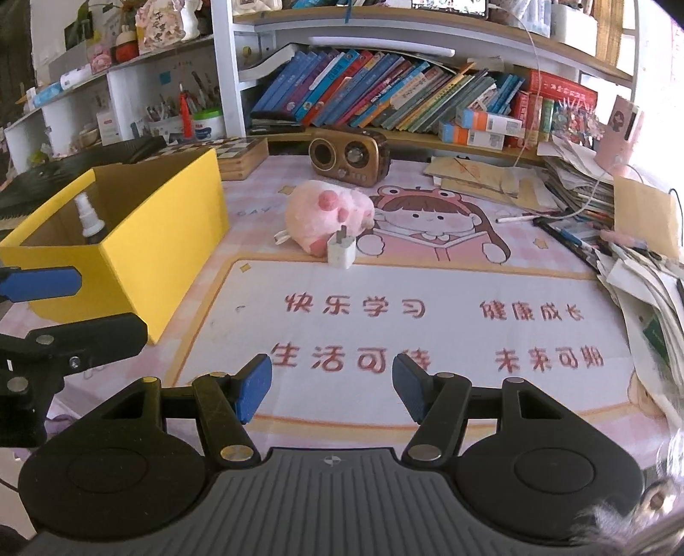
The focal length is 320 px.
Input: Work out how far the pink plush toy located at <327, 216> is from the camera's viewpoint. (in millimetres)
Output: 340
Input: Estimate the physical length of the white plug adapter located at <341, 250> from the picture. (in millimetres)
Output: 45
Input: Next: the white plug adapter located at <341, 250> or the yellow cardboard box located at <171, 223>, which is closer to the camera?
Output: yellow cardboard box
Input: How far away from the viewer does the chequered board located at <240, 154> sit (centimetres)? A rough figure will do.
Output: 54
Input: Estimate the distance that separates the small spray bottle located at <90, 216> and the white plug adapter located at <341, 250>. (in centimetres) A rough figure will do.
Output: 30
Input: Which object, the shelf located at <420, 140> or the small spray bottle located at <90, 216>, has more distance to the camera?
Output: shelf
